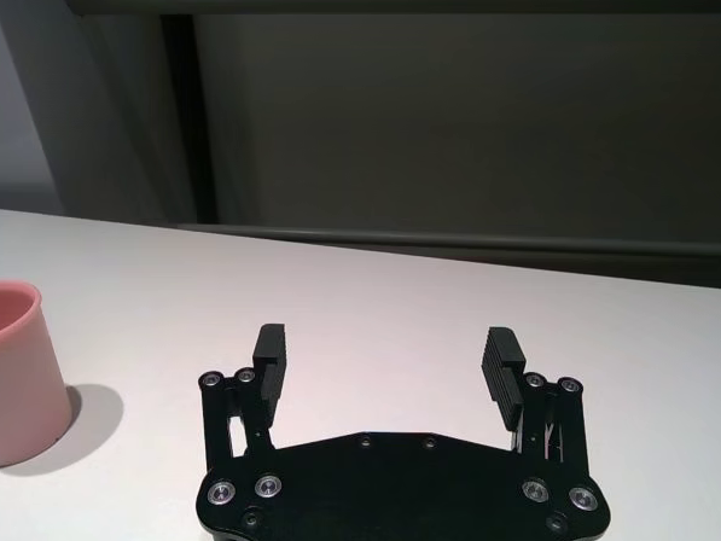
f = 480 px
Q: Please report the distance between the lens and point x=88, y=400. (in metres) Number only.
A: 0.301
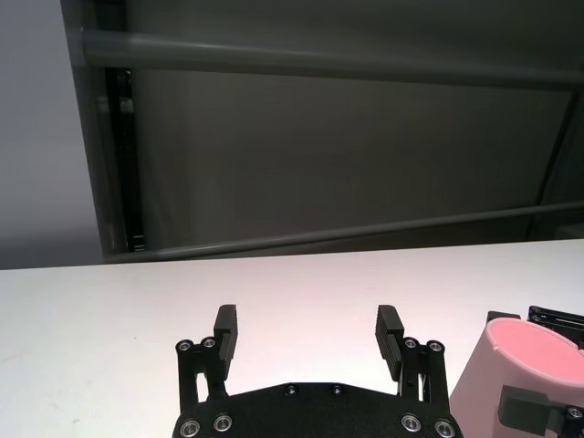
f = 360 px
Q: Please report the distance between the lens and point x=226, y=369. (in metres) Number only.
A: 0.142
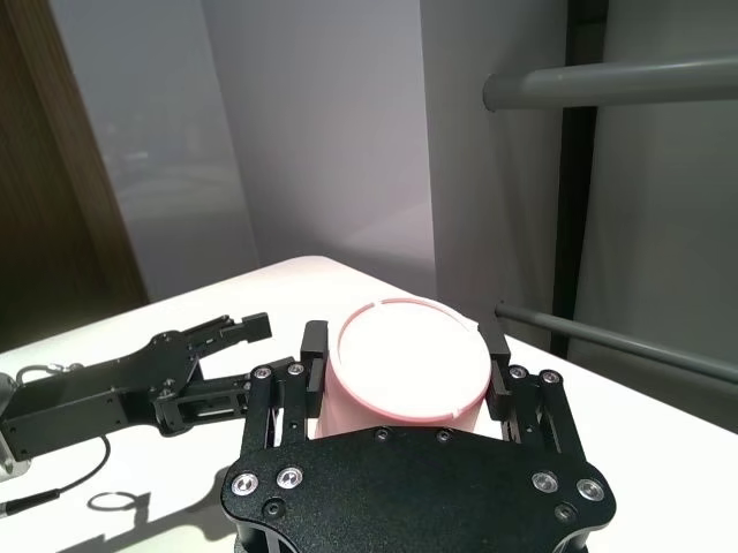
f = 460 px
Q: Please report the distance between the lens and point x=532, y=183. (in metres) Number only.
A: 0.783
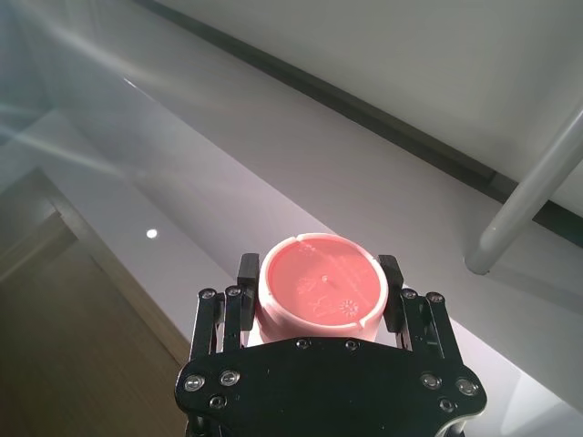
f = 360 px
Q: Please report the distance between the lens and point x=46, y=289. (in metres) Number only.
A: 1.261
